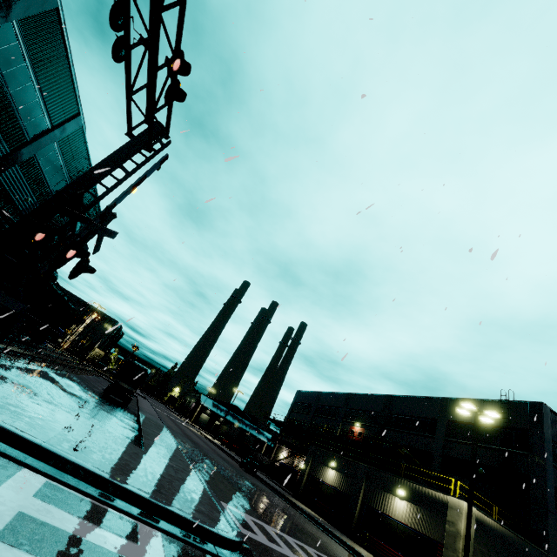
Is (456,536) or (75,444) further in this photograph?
(456,536)

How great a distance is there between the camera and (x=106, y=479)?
580 cm

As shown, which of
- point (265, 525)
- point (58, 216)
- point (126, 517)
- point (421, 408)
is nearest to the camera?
point (126, 517)

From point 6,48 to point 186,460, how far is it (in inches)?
892

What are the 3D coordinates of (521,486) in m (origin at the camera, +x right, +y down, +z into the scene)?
(18.16, 15.57, 20.80)

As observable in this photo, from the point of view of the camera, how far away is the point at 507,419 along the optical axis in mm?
24141

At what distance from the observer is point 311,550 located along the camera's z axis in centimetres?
1139

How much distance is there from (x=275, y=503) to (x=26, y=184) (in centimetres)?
2903

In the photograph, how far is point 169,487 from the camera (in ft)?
25.2

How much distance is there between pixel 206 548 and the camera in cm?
584

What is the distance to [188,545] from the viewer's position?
18.8ft

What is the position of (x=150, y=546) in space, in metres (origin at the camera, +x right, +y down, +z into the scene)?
(-2.23, 4.70, 4.87)

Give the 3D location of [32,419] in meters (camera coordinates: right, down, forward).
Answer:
(-6.05, 3.46, 6.86)

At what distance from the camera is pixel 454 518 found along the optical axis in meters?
16.1

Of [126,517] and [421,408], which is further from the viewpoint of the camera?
[421,408]

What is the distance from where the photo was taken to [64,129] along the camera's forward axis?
20266mm

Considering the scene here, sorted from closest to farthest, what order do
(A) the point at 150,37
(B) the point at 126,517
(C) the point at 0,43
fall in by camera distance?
(B) the point at 126,517, (A) the point at 150,37, (C) the point at 0,43

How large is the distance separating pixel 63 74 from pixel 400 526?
36618mm

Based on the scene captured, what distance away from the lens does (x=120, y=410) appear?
22.7 meters

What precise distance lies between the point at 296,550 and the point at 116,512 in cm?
807

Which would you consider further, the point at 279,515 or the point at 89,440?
the point at 279,515

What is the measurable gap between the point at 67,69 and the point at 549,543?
43.4m

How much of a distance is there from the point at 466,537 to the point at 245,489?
12263mm
